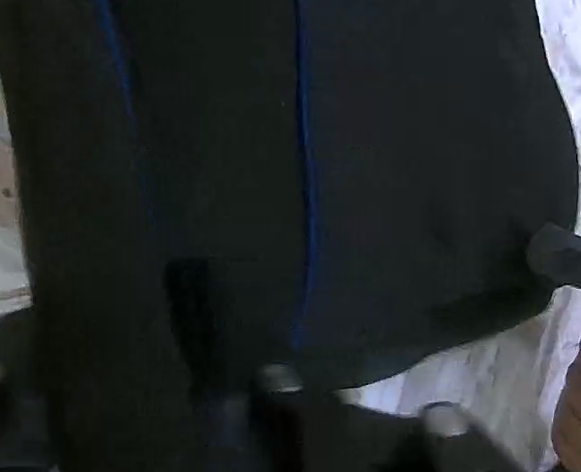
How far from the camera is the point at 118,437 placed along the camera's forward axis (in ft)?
0.267

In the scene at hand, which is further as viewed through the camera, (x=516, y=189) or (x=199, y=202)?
(x=516, y=189)

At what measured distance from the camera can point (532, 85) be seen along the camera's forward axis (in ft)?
0.679

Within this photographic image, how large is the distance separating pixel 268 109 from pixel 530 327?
0.867ft

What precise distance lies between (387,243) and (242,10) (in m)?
0.087

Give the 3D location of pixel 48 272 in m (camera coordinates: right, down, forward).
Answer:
(-0.038, 0.007, 0.083)

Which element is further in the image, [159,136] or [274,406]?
[159,136]

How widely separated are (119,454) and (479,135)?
15.9 cm

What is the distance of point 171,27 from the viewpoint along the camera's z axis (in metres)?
0.119

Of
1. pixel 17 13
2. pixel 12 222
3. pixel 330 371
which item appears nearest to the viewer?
pixel 17 13

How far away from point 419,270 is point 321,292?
44mm

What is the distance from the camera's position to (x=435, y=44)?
0.175m

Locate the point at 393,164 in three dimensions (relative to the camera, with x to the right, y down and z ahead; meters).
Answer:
(0.032, -0.021, 0.169)

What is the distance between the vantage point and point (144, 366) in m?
0.085

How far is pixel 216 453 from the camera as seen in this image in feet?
0.276

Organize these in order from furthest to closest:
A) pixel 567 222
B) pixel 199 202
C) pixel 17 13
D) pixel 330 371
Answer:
1. pixel 567 222
2. pixel 330 371
3. pixel 199 202
4. pixel 17 13

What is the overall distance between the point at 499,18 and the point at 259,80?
0.398 ft

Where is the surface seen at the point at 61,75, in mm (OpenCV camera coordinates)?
(-36, -26, 80)

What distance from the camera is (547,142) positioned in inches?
8.38

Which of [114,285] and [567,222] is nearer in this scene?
[114,285]

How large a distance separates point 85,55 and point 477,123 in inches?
5.80

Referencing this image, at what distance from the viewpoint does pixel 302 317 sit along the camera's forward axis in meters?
0.164

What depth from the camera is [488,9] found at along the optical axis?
0.193 meters
